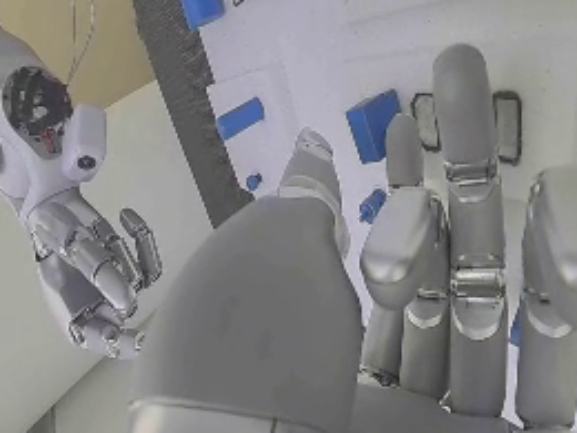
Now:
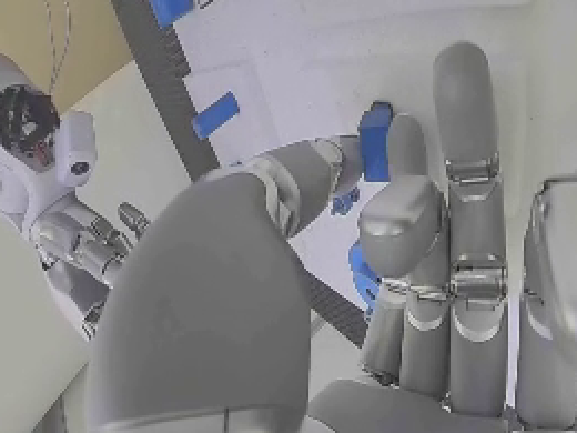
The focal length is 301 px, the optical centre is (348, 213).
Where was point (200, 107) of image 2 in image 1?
[221, 112]
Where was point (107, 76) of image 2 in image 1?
[126, 94]
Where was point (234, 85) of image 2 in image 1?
[261, 89]
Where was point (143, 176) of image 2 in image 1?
[153, 195]
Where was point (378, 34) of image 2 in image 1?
[423, 24]
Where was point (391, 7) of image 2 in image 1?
out of view
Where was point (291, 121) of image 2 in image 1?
[320, 125]
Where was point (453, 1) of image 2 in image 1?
out of view
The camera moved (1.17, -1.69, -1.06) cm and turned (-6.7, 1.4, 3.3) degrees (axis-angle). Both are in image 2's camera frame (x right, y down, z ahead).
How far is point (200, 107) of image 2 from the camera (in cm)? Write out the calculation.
Same point in image 1: (221, 112)
Lens distortion: too large to triangulate
Depth by eye ≈ 29.3 cm
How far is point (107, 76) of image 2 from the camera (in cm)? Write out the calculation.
Same point in image 1: (126, 94)
Lens distortion: too large to triangulate
Depth by eye ≈ 107.7 cm
